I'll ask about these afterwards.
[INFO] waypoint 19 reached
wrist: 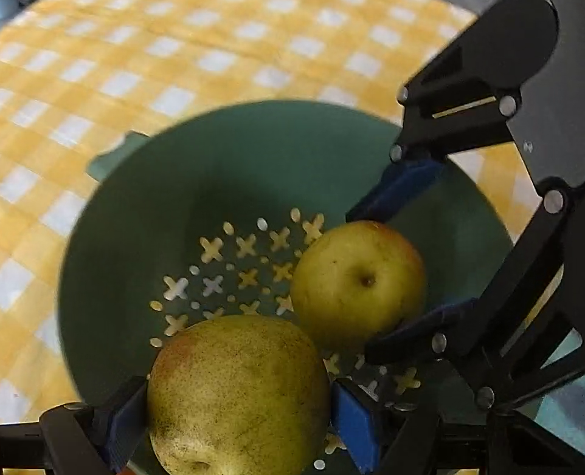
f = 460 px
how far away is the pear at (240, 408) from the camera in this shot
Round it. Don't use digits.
Four inches
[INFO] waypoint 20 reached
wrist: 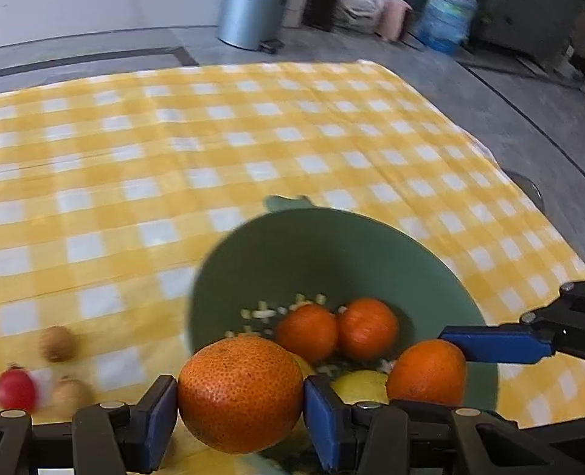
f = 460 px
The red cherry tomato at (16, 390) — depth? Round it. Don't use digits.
Nine inches
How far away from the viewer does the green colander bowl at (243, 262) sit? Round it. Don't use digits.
Twelve inches
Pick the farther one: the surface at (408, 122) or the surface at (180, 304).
The surface at (408, 122)
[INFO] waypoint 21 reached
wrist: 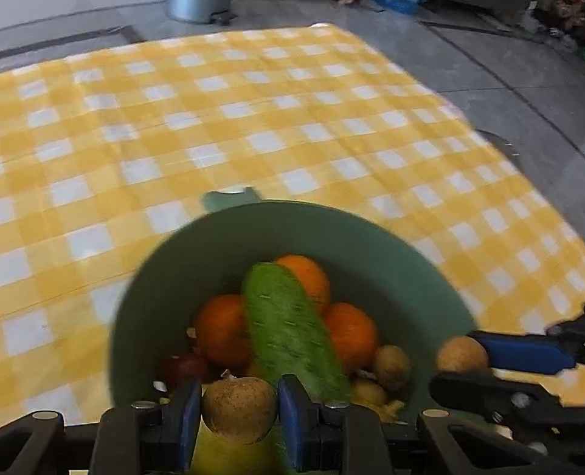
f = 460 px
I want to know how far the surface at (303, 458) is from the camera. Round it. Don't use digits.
Four inches
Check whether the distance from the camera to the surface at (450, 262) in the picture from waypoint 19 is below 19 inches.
Yes
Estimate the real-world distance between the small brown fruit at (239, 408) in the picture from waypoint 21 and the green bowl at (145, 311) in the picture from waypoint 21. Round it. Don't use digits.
Four inches
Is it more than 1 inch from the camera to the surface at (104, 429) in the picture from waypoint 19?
Yes
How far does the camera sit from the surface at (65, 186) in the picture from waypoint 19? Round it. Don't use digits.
Eleven inches
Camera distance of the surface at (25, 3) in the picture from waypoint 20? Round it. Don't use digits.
Forty-nine inches
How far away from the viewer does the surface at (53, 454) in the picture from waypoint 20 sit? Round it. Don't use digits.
Three inches
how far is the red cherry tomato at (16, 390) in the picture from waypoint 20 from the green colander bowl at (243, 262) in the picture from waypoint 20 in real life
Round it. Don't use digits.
Seven inches
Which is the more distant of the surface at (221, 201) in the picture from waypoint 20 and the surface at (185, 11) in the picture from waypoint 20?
The surface at (185, 11) in the picture from waypoint 20
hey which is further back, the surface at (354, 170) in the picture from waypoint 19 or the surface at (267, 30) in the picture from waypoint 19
The surface at (267, 30) in the picture from waypoint 19
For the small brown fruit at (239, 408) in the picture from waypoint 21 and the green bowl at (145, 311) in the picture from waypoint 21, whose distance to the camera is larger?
The green bowl
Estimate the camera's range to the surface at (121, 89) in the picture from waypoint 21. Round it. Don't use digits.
Seventeen inches
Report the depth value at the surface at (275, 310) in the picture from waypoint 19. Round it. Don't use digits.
Ten inches
